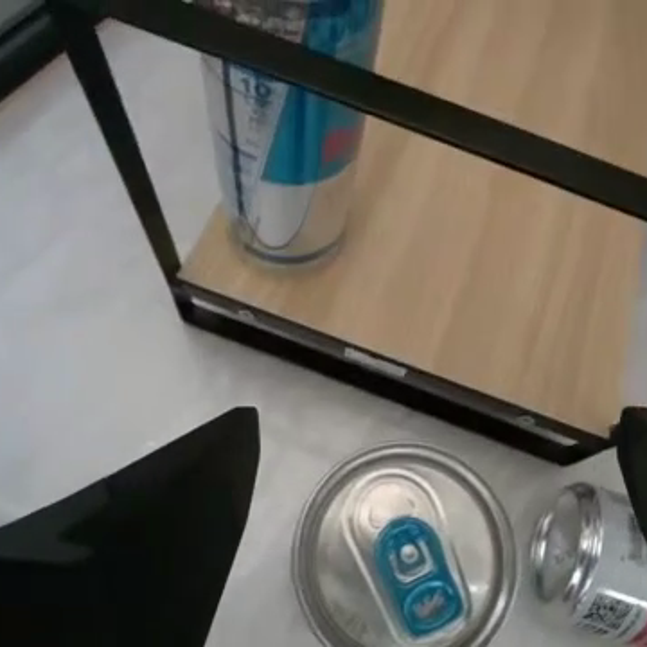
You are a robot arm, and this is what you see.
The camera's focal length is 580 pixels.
Relative to the gripper, is the silver can at (593, 563) on the left?
A) Yes B) No
B) No
Figure out if the end effector must move up or down in its own image frame to point at the silver can at (593, 563).
A) down B) up
A) down
How far ahead of the fingertips, in the direction they point, is the silver can at (593, 563)?
A) 13.9 cm B) 47.9 cm C) 25.8 cm D) 7.5 cm
D) 7.5 cm
